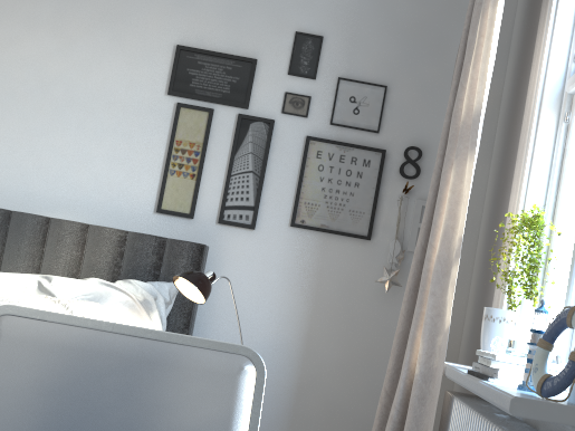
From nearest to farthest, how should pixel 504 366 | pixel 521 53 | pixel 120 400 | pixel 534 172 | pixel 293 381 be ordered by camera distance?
pixel 120 400 → pixel 504 366 → pixel 534 172 → pixel 521 53 → pixel 293 381

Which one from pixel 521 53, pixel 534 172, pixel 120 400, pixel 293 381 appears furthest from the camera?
pixel 293 381

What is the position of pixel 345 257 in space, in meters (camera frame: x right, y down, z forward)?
(0.26, 0.19, 4.43)

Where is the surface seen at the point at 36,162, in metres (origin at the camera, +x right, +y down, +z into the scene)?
(-1.11, -0.23, 4.52)

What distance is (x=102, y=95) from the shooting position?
4.54 meters

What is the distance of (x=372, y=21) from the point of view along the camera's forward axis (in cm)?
452

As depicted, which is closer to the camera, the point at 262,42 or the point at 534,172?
the point at 534,172

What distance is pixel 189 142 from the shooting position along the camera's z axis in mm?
4494

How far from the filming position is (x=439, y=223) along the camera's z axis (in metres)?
3.54

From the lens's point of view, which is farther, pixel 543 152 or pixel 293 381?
pixel 293 381

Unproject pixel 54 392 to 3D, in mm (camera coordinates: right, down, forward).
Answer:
(-327, 250, 1422)

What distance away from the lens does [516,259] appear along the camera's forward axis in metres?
3.31

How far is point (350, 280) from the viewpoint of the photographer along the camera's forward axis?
174 inches

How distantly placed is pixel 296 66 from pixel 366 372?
4.64 ft

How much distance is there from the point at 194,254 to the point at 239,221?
0.28m

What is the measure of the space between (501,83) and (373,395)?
1.53 metres

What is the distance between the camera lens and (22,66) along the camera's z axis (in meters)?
4.57

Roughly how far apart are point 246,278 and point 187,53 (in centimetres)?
105

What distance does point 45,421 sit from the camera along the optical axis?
1.41 meters

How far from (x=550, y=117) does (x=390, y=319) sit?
1.35 m

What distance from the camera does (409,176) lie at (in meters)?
4.43

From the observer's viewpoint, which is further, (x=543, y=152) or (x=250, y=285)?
(x=250, y=285)

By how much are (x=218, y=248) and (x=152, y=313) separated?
506 millimetres
